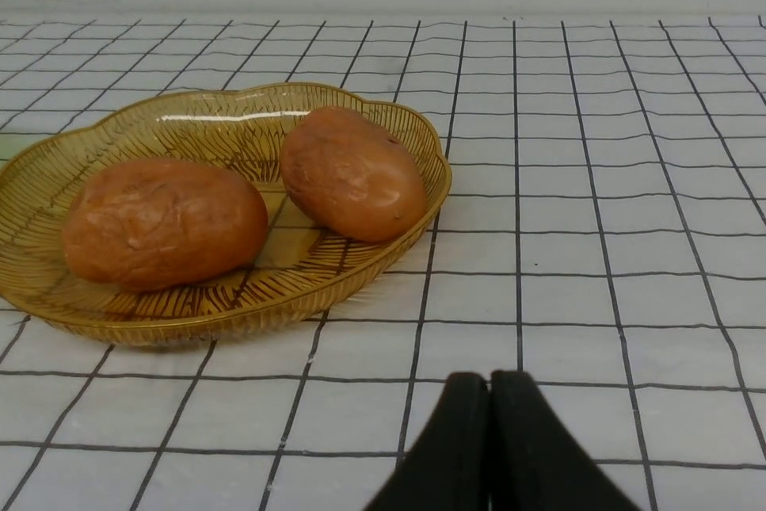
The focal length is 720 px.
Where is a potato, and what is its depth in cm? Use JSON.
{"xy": [167, 219], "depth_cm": 33.8}
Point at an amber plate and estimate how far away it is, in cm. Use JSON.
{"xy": [219, 127], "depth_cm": 48.0}
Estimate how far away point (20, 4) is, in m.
0.765
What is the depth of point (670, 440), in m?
0.287
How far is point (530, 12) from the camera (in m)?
0.739
